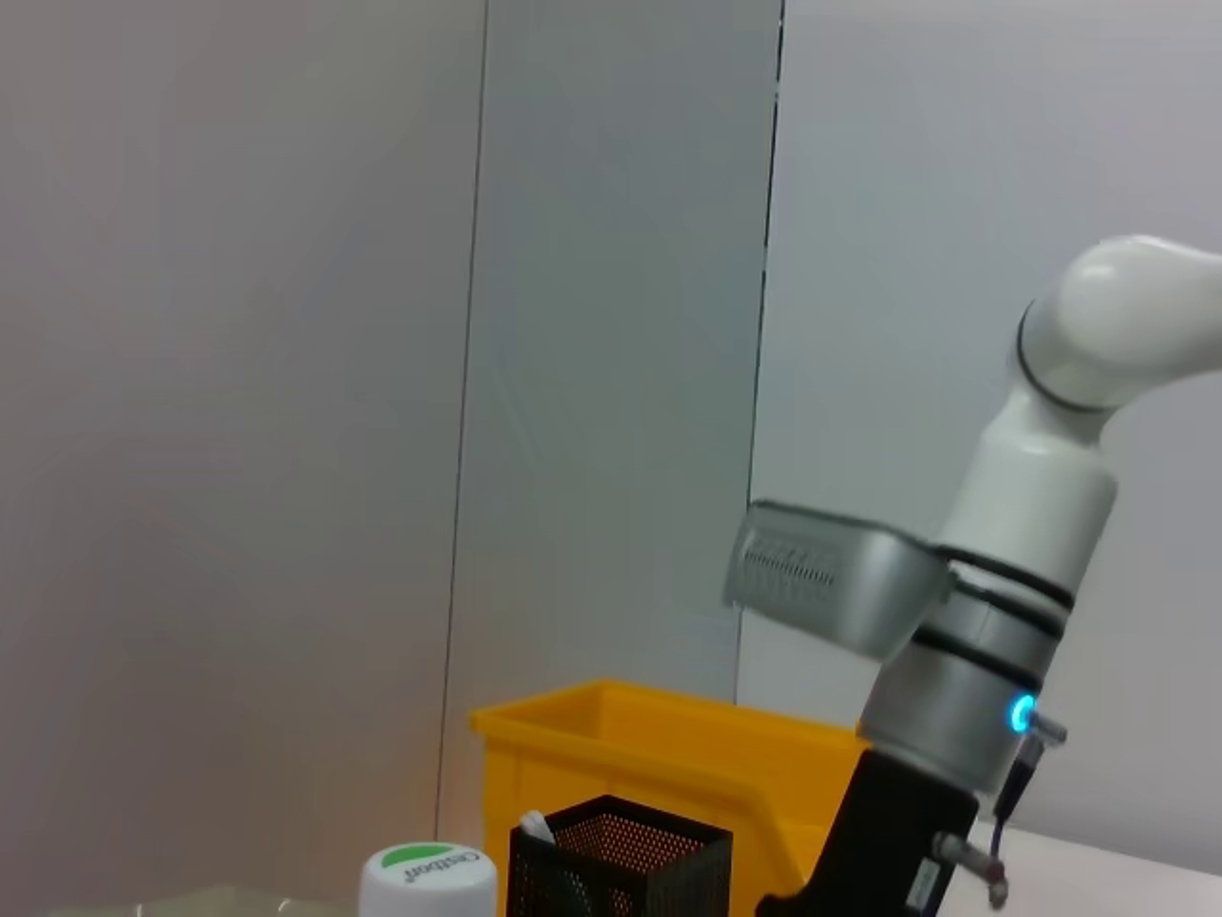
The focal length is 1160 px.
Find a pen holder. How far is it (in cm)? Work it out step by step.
Position in the image: (621, 870)
Opposite edges: (508, 856), (732, 856)
Apparent size = 732 - 508 = 224 px
Real size ≈ 9.9 cm
Distance = focal length * real size / apparent size = 1160 * 9.9 / 224 = 51.3 cm
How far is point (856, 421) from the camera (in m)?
1.014
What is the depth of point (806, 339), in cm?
103.8
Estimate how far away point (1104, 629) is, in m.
0.916
